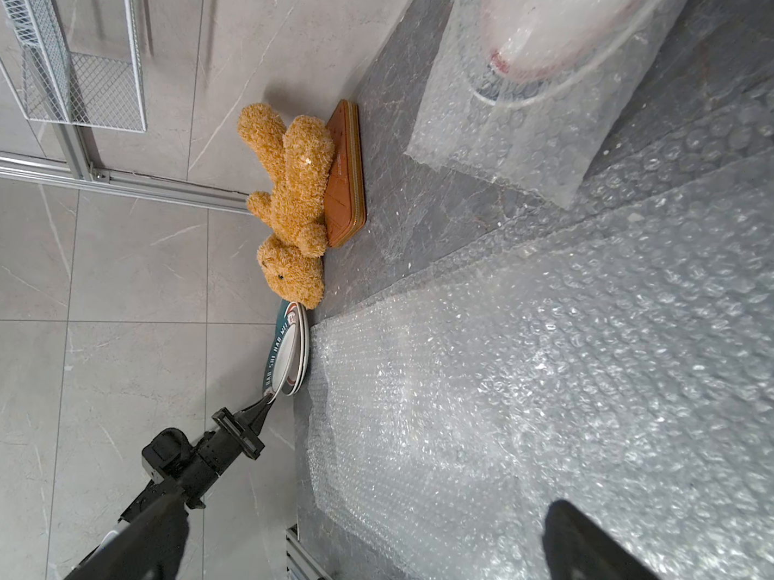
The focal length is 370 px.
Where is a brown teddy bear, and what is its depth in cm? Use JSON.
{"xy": [296, 153], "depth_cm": 50.9}
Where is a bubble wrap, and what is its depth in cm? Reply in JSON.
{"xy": [658, 366], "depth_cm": 20.6}
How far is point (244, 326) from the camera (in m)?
0.868
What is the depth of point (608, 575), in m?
0.070
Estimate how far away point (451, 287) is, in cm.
36.0
